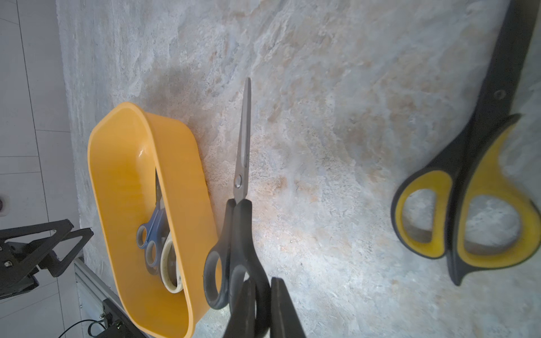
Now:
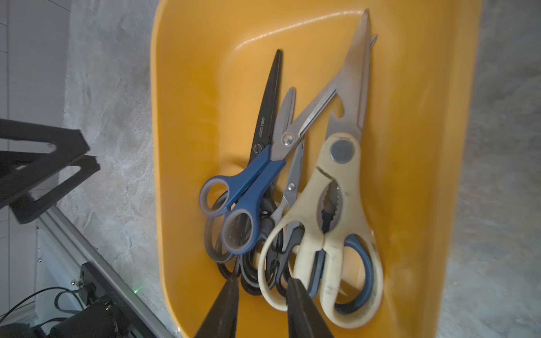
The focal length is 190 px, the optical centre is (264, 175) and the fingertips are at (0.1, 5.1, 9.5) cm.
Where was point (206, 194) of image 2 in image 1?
[141, 235]
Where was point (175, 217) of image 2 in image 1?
[122, 253]
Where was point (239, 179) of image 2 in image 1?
[148, 223]
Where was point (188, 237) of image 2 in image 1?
[133, 263]
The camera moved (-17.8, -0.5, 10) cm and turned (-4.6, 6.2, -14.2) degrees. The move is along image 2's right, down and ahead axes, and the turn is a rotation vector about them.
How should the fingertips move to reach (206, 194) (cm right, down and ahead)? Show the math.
Match in image 1: (141, 235)
Lens distortion: small
With the camera's turn undone = (141, 235) rotated by (4.6, -6.2, 14.2) degrees = (102, 187)
Parallax in x = 102 - 206 = -104 px
Pixels from centre = 102 - 264 = -162 px
Depth = (focal length * move right - pixels from centre * move ahead) / parallax = (190 * (-17.8) - (-162) * 10) / (-104) = (-3382 - (-1620)) / (-104) = -1762 / (-104) = 16.9 cm
Right of the camera = (x - centre x) * depth / focal length = (206 - 264) * 16.9 / 190 = -5.2 cm
Down from the camera = (y - centre y) * depth / focal length = (194 - 175) * 16.9 / 190 = 1.7 cm
Offset = (right, down, depth) - fingertips = (-5.2, 1.7, 16.9) - (0.1, 5.1, 9.5) = (-5.3, -3.4, 7.4) cm
Between the fingers? no
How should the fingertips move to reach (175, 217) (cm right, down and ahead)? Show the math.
Match in image 1: (122, 253)
Lens distortion: small
With the camera's turn undone = (122, 253) rotated by (4.6, -6.2, 14.2) degrees = (76, 200)
Parallax in x = 76 - 175 = -99 px
Pixels from centre = 76 - 264 = -188 px
Depth = (focal length * move right - pixels from centre * move ahead) / parallax = (190 * (-17.8) - (-188) * 10) / (-99) = (-3382 - (-1880)) / (-99) = -1502 / (-99) = 15.2 cm
Right of the camera ≈ -7.0 cm
Down from the camera ≈ 3.1 cm
Offset = (right, down, depth) - fingertips = (-7.0, 3.1, 15.2) - (0.1, 5.1, 9.5) = (-7.1, -2.0, 5.7) cm
Between the fingers? no
